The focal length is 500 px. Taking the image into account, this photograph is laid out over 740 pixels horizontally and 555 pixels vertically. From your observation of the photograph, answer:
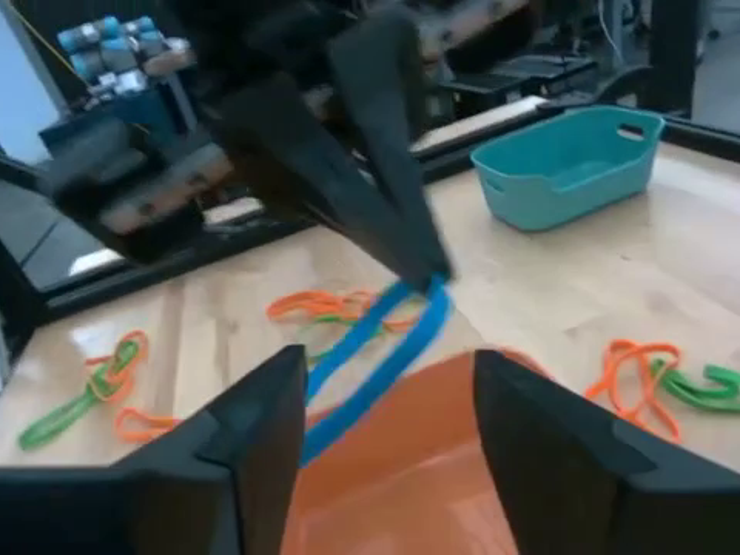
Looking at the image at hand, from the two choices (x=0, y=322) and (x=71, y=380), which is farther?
(x=0, y=322)

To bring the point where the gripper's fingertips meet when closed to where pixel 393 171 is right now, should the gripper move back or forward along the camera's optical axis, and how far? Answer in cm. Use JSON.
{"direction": "forward", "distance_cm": 3.7}

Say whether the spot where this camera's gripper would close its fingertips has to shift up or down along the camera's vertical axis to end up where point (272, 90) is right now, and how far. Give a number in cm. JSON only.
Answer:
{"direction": "up", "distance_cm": 7.5}

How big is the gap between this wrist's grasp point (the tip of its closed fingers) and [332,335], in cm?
30.0

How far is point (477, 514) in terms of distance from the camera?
0.25 metres

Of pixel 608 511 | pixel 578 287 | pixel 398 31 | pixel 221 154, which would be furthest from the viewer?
pixel 578 287

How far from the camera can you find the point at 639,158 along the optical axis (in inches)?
17.40

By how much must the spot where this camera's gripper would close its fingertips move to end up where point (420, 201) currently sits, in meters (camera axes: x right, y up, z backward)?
(0.009, 0.041, -0.035)

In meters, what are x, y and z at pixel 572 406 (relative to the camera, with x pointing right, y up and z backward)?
(0.031, -0.020, -0.079)

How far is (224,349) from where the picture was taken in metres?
0.43

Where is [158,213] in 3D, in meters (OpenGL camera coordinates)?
(-0.076, 0.023, -0.175)

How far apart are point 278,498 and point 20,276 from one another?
0.59 meters

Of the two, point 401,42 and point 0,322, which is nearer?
point 401,42

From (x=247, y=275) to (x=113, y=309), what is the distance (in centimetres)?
16.3

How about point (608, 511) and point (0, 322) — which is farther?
point (0, 322)

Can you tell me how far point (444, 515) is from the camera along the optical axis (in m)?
0.25

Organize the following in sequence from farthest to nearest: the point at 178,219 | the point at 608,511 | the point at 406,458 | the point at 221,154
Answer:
the point at 406,458 → the point at 178,219 → the point at 221,154 → the point at 608,511

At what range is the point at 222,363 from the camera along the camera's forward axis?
0.41 meters

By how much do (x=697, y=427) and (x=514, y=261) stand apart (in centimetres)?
19.7

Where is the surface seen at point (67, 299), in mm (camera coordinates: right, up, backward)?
(-352, -26, -562)

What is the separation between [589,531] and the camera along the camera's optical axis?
2.60 inches

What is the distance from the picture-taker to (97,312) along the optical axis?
1.817 ft

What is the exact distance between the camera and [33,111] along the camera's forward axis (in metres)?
3.34

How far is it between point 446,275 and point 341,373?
239mm

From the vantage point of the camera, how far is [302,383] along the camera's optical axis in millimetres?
92

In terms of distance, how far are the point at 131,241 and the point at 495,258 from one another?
0.32 meters
